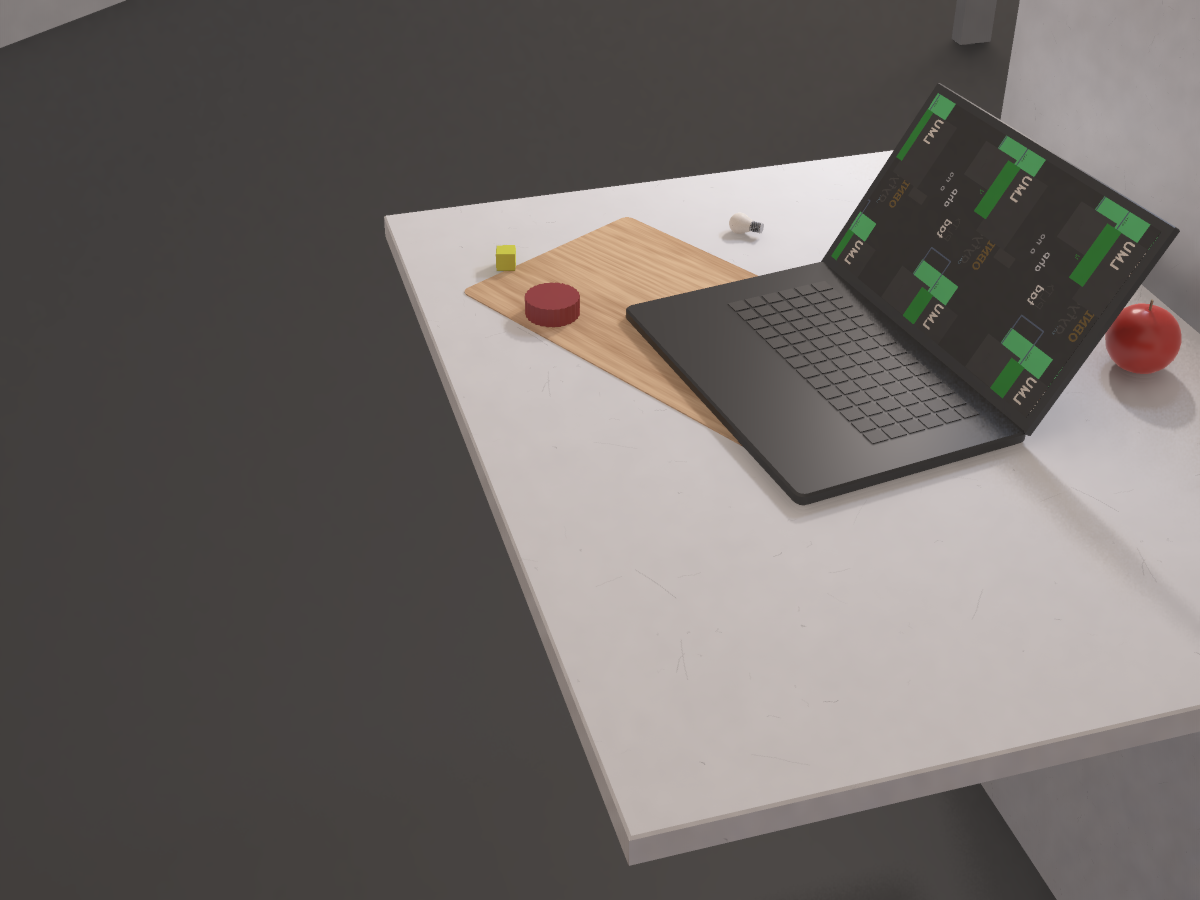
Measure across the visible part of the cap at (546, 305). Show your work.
True span ≈ 5.3 cm
Edges: (525, 305), (579, 305)
Apparent span = 579 - 525 = 54 px
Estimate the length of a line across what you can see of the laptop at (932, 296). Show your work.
True span ≈ 39.3 cm
Edges: (736, 438), (1096, 179)
Apparent span = sqrt((1096 - 736)^2 + (438 - 179)^2) = 443 px
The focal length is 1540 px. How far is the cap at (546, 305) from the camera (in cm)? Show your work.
Depth = focal length * true span / apparent span = 1540 * 5.3 / 54 = 151.1 cm
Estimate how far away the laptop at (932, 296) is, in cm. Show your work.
Depth = focal length * true span / apparent span = 1540 * 39.3 / 443 = 136.6 cm
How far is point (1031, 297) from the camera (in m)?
1.38
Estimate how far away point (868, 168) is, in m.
1.81
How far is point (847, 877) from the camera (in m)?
2.10
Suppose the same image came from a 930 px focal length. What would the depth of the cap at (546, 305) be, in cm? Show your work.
Depth = focal length * true span / apparent span = 930 * 5.3 / 54 = 91.3 cm
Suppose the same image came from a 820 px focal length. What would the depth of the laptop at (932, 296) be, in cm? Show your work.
Depth = focal length * true span / apparent span = 820 * 39.3 / 443 = 72.7 cm
